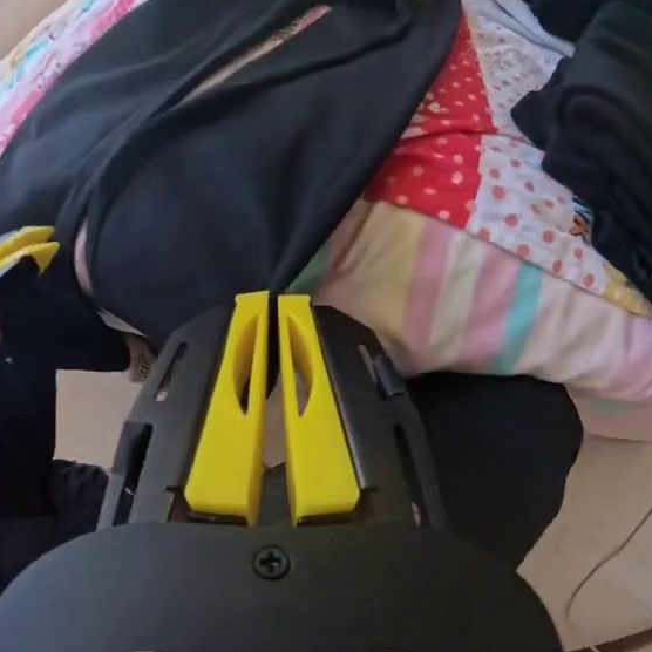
How much farther from the viewer is the point at (74, 123) than the point at (411, 162)?
About 6 cm.
Along the viewing direction, how far away is the point at (28, 446)?
About 28 cm.
Please tell me the depth of the point at (265, 45) as seen from the camera.
About 29 cm.
How far back from the lens is the point at (308, 69)?
About 26 cm.
Need depth of the point at (423, 119) from the camera.
About 23 cm.
